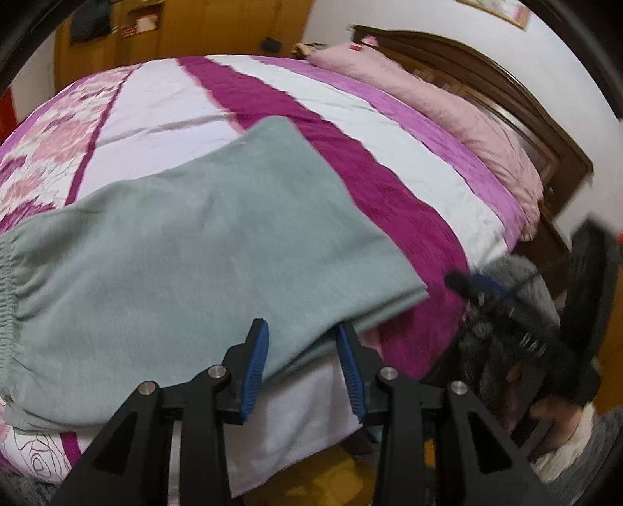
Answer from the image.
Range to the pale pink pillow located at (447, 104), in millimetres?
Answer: 715 mm.
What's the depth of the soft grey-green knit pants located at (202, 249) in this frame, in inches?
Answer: 5.5 in.
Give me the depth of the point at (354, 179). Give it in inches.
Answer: 10.1 in.
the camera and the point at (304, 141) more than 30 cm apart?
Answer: No.
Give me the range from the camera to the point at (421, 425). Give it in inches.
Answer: 2.0 in.
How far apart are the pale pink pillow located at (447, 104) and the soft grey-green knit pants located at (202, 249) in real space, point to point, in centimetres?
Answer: 114.1 cm.
